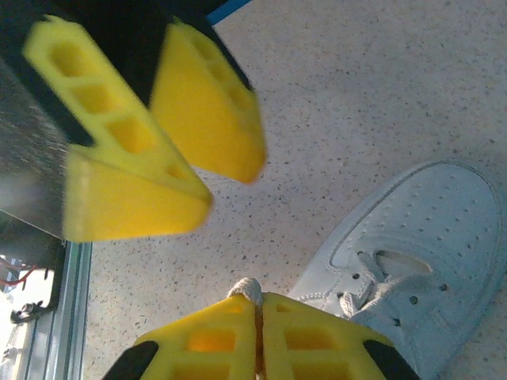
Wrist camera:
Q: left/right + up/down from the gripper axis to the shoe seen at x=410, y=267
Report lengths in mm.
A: The gripper should go 74 mm to the right and 26 mm down.
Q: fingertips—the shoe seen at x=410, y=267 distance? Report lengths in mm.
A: My estimate: 93 mm.
